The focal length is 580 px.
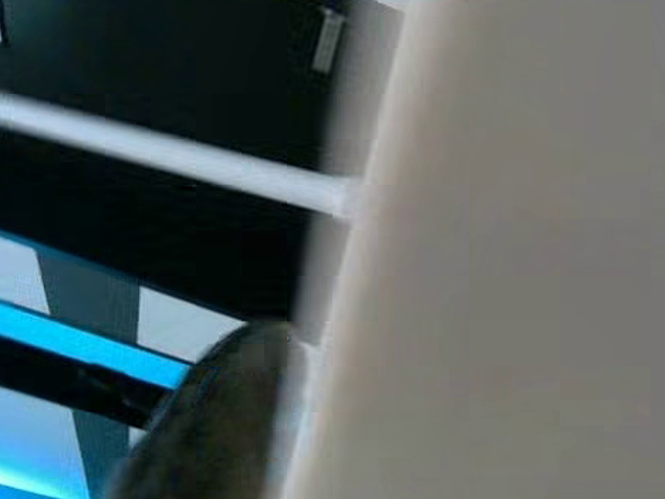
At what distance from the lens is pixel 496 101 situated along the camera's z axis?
66 millimetres

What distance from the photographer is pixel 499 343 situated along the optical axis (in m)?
0.07

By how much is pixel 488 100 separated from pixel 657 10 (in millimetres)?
20

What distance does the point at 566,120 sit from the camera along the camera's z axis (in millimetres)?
65

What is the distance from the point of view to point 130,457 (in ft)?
0.26

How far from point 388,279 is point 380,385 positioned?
0.01m

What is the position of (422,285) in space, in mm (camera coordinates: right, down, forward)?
(11, 4, 70)

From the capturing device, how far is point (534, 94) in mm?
65

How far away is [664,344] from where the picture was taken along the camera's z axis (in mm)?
69

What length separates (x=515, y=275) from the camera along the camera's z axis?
7.0cm

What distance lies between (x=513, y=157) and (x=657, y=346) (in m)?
0.03

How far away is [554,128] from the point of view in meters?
0.07

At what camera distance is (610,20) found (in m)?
0.06

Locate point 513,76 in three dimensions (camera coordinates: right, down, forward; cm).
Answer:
(2.1, -2.0, 6.4)

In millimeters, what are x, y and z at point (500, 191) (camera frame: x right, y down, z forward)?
(20, -7, 68)

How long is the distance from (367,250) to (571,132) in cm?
2.8

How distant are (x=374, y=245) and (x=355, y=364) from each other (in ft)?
0.05
